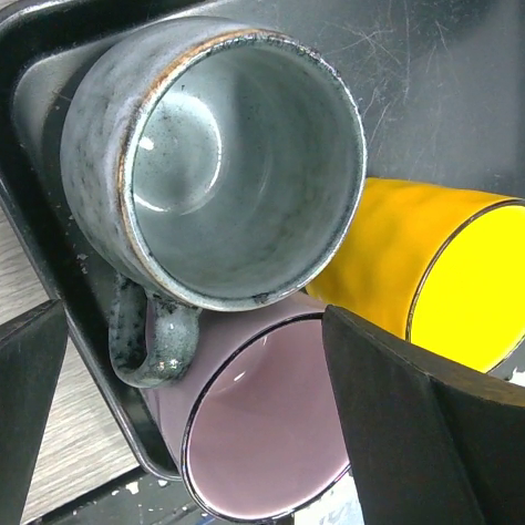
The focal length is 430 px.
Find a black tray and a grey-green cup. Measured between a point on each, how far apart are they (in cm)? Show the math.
Black tray: at (444, 71), depth ≈ 24.4 cm
Grey-green cup: at (215, 153), depth ≈ 19.5 cm
Difference in the image plane ≈ 14.5 cm
Depth difference = 24.4 − 19.5 = 4.9 cm
Total distance = √(difference in the image plane² + depth difference²) = √(14.5² + 4.9²) = 15.3 cm
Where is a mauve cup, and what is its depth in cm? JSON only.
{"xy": [249, 422], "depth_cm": 20.7}
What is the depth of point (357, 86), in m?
0.226
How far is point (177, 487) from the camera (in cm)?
27.0
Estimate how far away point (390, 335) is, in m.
0.111
